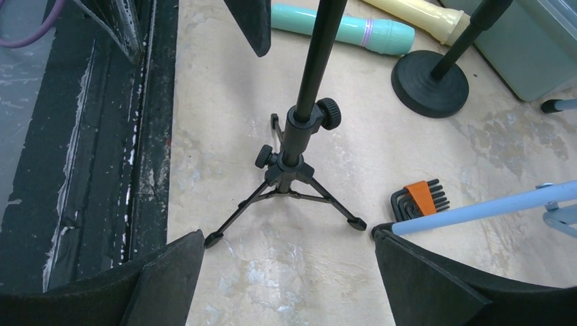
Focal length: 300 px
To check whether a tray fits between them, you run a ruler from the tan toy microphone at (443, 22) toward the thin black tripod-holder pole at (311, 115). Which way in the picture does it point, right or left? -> left
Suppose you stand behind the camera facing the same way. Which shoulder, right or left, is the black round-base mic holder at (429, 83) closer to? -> right
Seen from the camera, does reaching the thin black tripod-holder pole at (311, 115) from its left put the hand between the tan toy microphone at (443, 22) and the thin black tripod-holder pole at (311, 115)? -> no
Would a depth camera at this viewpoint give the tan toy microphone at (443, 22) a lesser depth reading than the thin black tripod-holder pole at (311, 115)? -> no
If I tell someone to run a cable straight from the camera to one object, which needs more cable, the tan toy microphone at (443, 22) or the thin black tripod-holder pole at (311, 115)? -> the tan toy microphone
